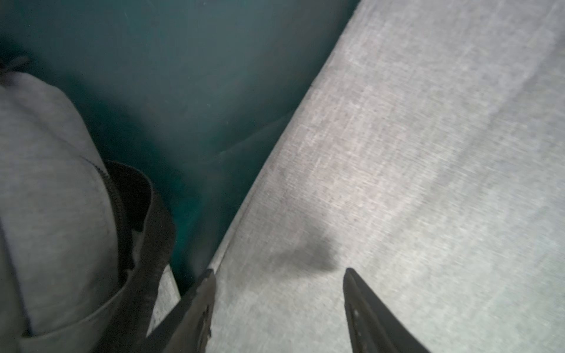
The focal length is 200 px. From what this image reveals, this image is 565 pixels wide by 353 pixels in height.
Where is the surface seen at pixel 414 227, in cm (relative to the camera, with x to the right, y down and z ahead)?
(6.7, 2.6, 9.9)

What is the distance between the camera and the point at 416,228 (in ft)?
0.324

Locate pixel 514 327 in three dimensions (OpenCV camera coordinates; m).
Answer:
(0.121, 0.075, 0.101)

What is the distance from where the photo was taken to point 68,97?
113 mm

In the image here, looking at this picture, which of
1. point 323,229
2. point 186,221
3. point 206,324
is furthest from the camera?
point 186,221

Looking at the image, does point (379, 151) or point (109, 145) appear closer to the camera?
point (379, 151)

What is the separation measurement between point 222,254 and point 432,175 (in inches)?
4.68

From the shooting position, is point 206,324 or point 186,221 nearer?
point 206,324

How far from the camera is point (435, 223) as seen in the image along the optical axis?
98mm

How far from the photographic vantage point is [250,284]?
0.118m

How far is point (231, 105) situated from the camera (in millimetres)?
124

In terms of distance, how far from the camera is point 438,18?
87 millimetres

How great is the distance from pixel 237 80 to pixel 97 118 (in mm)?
84

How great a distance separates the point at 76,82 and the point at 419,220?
0.655 feet

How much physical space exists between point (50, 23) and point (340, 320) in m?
0.224

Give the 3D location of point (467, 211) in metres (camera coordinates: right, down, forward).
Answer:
(0.092, 0.019, 0.097)

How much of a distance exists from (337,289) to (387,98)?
96 mm

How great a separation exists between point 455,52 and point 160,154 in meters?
0.162

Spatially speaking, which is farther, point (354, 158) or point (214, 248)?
point (214, 248)

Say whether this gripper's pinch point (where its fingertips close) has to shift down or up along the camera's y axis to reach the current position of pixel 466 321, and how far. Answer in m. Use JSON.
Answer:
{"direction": "down", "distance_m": 0.024}

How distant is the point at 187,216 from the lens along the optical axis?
0.419 ft

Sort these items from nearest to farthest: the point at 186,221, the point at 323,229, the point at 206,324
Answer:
the point at 206,324
the point at 323,229
the point at 186,221

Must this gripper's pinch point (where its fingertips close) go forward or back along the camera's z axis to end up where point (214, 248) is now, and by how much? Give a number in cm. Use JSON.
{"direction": "forward", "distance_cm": 3.6}

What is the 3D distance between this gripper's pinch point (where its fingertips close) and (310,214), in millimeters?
35

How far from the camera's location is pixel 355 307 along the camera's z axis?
82mm

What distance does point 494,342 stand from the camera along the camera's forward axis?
104 mm

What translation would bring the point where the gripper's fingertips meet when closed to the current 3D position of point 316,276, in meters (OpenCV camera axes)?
(0.020, 0.004, 0.015)
